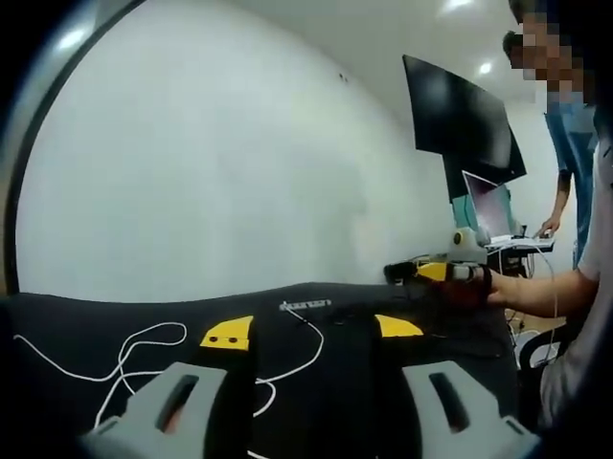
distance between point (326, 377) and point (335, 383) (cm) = 1.6
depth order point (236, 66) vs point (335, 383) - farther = point (236, 66)
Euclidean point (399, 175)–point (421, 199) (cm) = 73.1
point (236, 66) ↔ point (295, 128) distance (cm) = 44.5
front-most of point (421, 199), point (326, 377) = point (326, 377)
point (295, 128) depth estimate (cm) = 88.6
